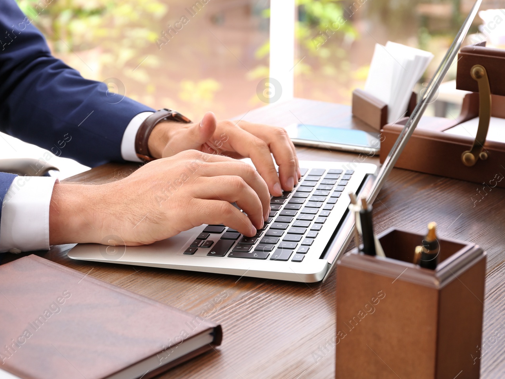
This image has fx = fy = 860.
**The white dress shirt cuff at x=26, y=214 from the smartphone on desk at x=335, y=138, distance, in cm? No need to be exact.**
About 45 cm.

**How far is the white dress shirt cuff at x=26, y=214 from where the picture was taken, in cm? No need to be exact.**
About 79 cm.

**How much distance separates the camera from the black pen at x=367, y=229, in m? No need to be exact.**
About 0.57 m.

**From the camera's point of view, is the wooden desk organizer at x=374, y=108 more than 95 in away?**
Nope.

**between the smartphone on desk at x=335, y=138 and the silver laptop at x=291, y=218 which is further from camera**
The smartphone on desk.

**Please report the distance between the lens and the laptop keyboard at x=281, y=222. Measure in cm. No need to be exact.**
About 81 cm.

